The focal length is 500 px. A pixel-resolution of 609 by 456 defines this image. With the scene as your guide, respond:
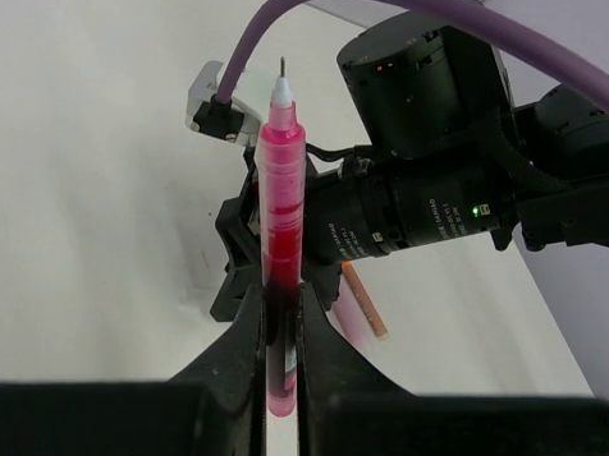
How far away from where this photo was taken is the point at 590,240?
0.238 metres

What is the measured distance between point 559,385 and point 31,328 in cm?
65.6

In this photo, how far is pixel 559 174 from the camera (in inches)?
9.15

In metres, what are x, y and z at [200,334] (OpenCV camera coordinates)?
(-0.077, 0.078, 0.365)

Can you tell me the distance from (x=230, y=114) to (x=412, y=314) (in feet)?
1.182

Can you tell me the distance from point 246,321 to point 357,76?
0.152 meters

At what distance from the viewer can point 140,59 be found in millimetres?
461

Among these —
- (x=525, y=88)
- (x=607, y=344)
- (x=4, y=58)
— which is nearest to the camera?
(x=4, y=58)

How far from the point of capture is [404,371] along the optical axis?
49.2 centimetres

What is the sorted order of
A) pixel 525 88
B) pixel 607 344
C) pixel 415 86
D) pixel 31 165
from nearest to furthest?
pixel 415 86
pixel 31 165
pixel 607 344
pixel 525 88

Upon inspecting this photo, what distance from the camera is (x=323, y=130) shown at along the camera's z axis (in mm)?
600

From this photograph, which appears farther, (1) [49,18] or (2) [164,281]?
(1) [49,18]

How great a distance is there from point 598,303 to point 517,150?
673 millimetres

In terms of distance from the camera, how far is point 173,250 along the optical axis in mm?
385

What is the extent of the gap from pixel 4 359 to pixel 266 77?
0.711 feet

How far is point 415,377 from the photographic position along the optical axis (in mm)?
497

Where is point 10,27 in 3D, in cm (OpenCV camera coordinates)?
(-23.2, -15.9, 38.6)

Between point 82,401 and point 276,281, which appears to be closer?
point 82,401

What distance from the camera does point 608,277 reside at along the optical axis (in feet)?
2.537

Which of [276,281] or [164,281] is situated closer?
[276,281]

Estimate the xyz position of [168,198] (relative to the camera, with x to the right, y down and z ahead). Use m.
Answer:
(-0.111, -0.024, 0.405)

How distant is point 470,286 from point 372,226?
0.417 meters

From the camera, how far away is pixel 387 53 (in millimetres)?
216
